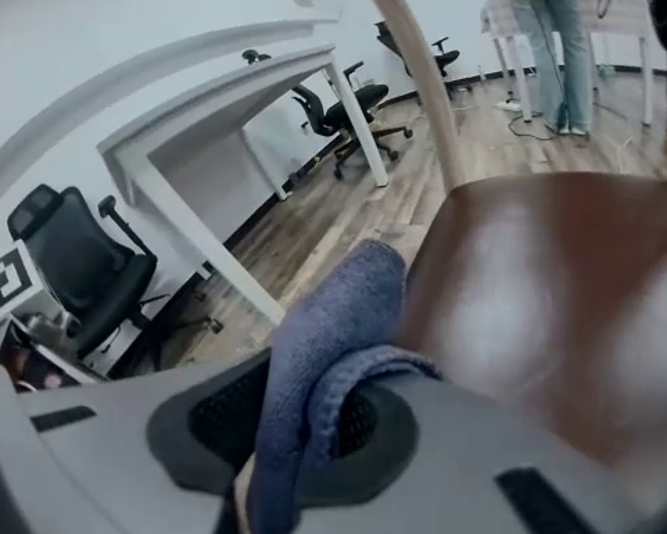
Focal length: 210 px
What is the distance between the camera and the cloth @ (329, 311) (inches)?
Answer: About 3.1 inches.
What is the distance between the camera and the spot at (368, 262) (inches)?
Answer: About 3.4 inches.
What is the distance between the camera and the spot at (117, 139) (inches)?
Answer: About 9.0 inches.
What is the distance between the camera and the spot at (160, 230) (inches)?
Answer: About 39.4 inches.
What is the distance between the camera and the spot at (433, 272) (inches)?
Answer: About 6.8 inches.
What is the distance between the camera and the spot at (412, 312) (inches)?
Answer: About 6.2 inches.
